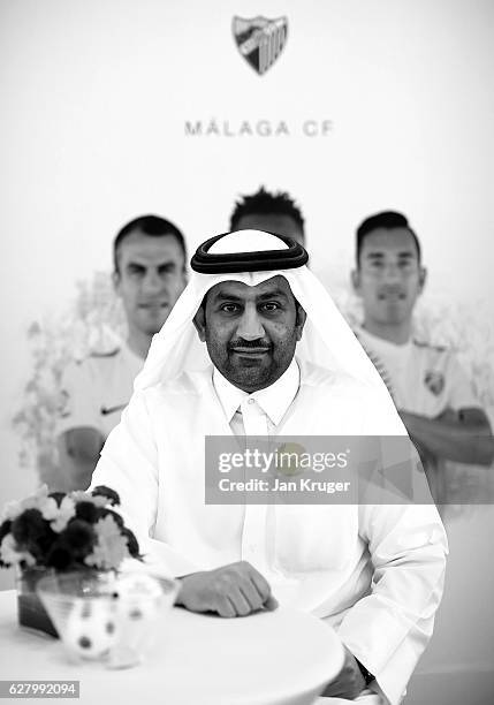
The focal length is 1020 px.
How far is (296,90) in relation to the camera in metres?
5.20

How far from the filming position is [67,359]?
512 centimetres

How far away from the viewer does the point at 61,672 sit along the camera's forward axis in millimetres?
2088

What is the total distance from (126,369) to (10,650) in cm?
294

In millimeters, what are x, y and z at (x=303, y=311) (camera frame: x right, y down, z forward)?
(198, -144, 3588)

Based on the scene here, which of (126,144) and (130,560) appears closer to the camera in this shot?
(130,560)

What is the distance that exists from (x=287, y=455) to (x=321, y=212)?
1980 mm

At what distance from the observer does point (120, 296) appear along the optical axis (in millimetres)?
5129

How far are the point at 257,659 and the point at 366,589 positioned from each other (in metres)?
1.27

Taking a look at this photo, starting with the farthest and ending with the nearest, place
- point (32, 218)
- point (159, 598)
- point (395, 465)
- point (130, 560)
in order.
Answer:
point (32, 218) > point (395, 465) > point (130, 560) > point (159, 598)

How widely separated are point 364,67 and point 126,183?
1359 mm

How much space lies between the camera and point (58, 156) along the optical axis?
5.06 m

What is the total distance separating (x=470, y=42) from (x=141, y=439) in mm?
3017

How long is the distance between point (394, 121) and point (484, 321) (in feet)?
3.71

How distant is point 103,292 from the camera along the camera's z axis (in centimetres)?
512

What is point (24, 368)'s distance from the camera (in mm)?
5094

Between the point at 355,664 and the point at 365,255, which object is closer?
the point at 355,664

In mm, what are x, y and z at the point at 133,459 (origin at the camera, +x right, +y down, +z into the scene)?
(-388, 362, 3473)

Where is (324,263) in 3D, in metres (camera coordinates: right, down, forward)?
(0.39, -0.45, 5.18)

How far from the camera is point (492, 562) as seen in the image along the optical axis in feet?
17.4

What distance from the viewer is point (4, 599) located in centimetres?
267

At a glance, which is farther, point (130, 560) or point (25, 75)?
point (25, 75)

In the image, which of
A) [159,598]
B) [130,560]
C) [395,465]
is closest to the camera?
[159,598]
